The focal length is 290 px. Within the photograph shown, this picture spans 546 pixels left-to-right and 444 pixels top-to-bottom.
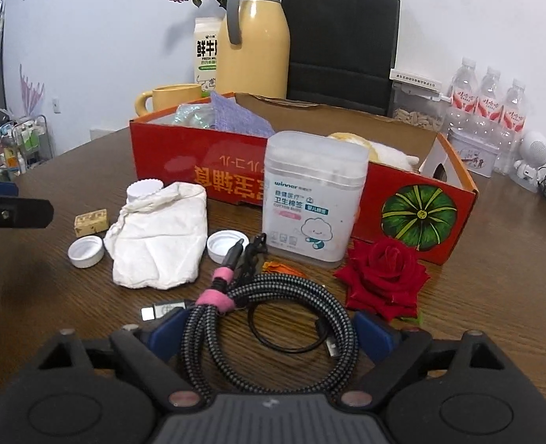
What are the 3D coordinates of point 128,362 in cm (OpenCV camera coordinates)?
(-3.9, 3.7, 6.5)

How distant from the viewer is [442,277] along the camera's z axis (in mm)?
205

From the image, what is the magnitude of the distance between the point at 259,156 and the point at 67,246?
0.181 metres

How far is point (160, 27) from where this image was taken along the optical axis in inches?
29.82

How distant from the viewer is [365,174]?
0.550 ft

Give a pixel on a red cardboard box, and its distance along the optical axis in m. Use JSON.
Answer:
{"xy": [199, 171], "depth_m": 0.263}

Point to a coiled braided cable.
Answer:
(271,314)

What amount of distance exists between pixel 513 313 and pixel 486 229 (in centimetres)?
13.9

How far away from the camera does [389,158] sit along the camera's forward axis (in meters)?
0.293

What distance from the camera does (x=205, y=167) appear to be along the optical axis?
25.8 cm

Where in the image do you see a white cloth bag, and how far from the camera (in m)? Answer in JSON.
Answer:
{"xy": [157, 238], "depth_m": 0.198}

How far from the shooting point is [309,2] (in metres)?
0.486

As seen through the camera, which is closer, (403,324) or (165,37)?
(403,324)

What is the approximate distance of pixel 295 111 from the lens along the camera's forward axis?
0.423 meters

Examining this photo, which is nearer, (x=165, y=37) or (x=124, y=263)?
(x=124, y=263)

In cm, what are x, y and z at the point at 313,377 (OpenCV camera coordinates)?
(2.0, 7.8, 13.2)

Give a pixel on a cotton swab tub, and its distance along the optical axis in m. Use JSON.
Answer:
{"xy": [312, 195], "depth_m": 0.179}

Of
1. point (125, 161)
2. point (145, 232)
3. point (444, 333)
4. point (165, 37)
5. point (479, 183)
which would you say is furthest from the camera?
point (165, 37)

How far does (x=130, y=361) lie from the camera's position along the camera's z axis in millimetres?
66

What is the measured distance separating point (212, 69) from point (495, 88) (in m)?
0.631

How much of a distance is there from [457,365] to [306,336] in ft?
0.329
